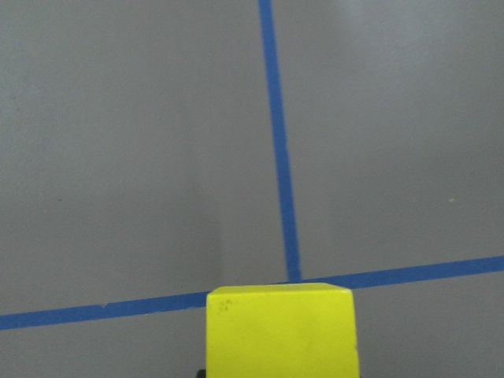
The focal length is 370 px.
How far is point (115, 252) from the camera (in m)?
0.261
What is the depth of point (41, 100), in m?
0.284
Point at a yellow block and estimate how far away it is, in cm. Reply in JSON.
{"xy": [293, 330], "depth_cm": 13.1}
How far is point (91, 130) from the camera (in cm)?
27.8
